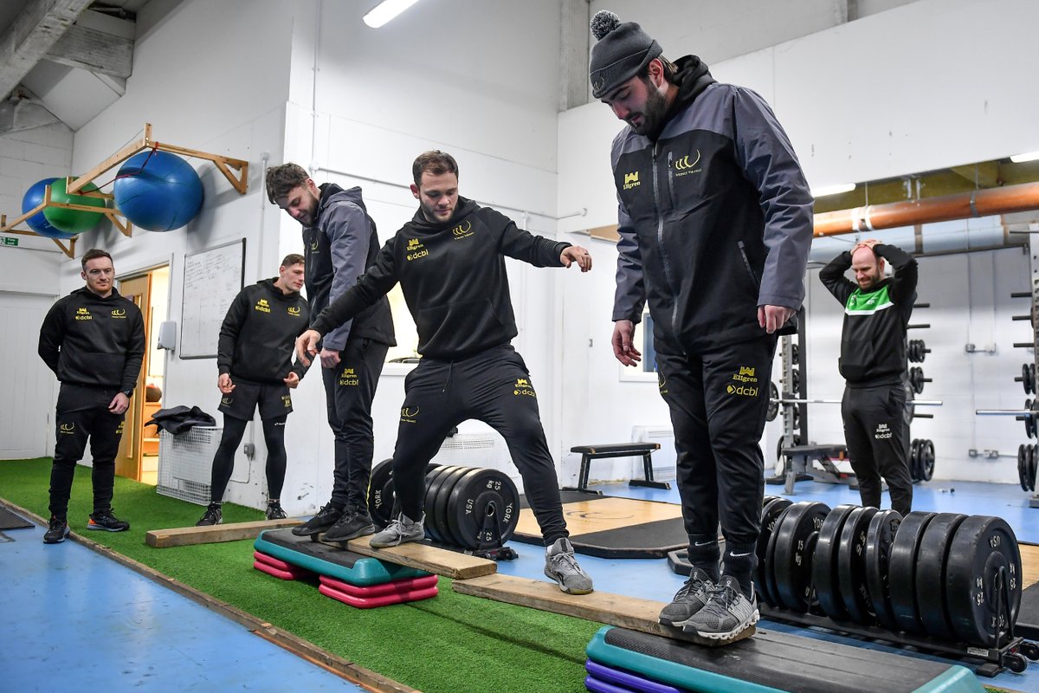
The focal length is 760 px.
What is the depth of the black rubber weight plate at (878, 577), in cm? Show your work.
Edges: (885, 510), (880, 626)
Physical size ~ 37.4 cm
Size in the image = sqrt((885 - 880)**2 + (626 - 510)**2) = 116 px
Distance from the camera = focal length * physical size / size in the image = 760 * 37.4 / 116 = 245.0 cm
